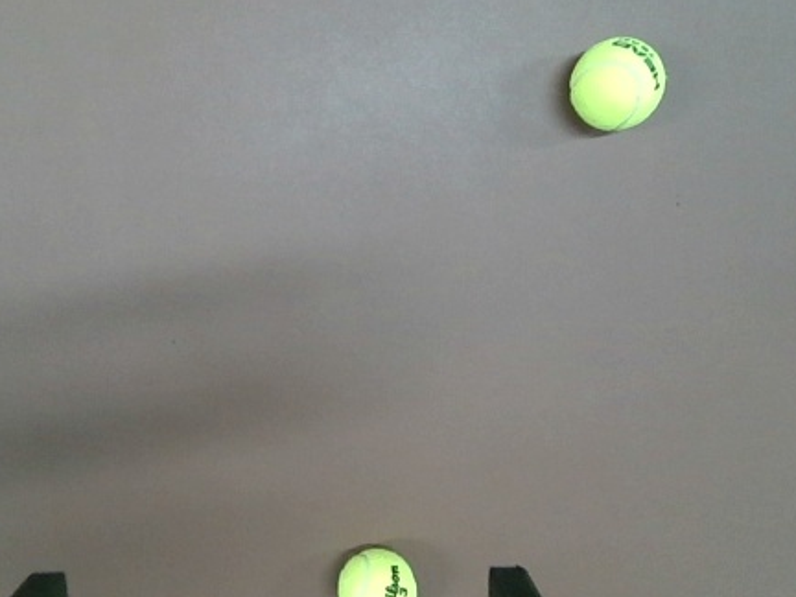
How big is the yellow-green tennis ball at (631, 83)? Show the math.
Physical span ≈ 6.7 cm
Endpoints: (570, 83), (666, 83)
Span in pixels = 666 − 570 = 96 px
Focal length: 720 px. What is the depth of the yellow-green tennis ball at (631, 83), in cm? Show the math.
Distance from the camera = focal length × physical span / span in pixels = 720 × 6.7 / 96 = 50.2 cm
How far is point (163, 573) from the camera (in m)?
0.642
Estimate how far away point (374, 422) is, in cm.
61.6
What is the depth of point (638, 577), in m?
0.656
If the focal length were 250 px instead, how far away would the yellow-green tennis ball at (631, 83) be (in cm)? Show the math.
Distance from the camera = focal length × physical span / span in pixels = 250 × 6.7 / 96 = 17.4 cm
